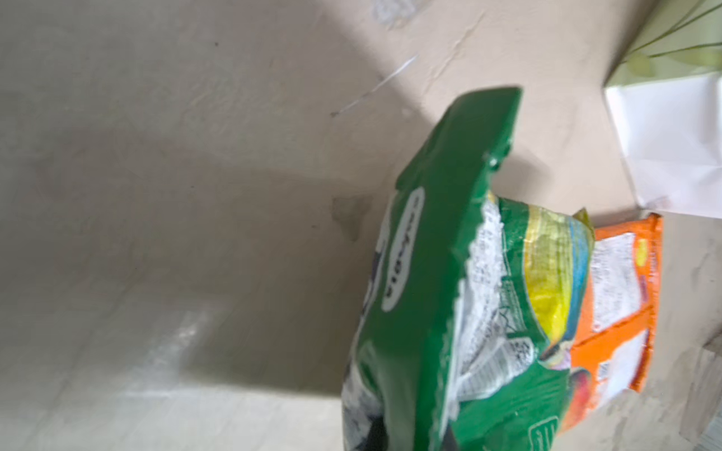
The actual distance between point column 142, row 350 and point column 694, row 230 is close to 17.2 in.
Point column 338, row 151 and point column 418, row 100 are 1.5 in apart.
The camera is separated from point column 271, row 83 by 4.6 in.
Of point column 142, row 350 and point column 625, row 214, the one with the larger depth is point column 625, row 214.
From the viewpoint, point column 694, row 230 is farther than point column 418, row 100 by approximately 7.1 in.
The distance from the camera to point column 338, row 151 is 5.2 in.
